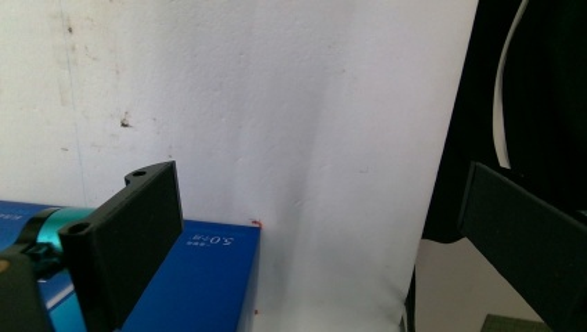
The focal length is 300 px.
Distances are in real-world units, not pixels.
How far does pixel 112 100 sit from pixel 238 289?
0.578ft

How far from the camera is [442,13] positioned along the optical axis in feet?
0.712

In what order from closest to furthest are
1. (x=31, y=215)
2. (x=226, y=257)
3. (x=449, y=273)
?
(x=226, y=257), (x=31, y=215), (x=449, y=273)

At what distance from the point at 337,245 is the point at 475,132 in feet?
0.665

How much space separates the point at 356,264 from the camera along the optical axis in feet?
0.915

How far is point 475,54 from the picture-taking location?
0.304 m

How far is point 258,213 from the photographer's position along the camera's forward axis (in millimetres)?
264

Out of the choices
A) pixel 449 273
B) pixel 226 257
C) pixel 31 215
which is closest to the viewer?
pixel 226 257

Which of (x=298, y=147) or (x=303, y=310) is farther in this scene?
(x=303, y=310)

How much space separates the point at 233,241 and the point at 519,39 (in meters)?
0.323

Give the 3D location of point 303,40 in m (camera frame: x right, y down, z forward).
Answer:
(0.008, -0.093, 0.223)

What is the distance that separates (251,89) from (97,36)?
0.395 ft

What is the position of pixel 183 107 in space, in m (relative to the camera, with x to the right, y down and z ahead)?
(-0.087, -0.047, 0.238)

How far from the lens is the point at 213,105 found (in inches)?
9.34

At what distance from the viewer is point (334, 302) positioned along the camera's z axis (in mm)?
291

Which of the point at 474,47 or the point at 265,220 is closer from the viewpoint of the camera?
the point at 265,220

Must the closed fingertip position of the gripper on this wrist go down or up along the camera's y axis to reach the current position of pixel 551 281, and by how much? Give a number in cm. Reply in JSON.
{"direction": "down", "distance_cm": 1.9}

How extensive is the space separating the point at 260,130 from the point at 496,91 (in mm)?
254

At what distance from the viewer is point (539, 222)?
2.76 inches

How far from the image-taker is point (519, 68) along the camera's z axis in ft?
0.956

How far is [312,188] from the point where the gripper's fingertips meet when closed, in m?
0.144

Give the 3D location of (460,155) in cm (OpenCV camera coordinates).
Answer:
(18.9, -1.2, 34.0)

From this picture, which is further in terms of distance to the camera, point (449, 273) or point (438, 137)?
point (449, 273)

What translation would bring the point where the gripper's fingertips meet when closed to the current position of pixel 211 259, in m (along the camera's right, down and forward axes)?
(-0.069, 0.059, 0.101)

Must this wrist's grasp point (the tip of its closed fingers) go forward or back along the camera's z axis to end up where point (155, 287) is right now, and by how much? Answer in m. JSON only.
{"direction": "forward", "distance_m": 0.069}

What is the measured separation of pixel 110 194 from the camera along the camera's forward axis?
260 millimetres

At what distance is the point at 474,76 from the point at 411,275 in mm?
214
